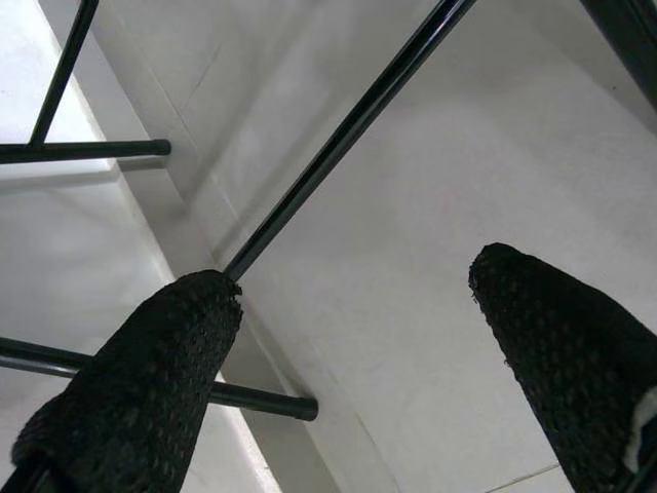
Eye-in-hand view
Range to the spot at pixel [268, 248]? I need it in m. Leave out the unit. 0.569
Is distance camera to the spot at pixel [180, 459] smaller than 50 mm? no
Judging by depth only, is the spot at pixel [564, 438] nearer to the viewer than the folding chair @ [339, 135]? yes
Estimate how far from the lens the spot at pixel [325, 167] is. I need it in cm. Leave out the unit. 40.8
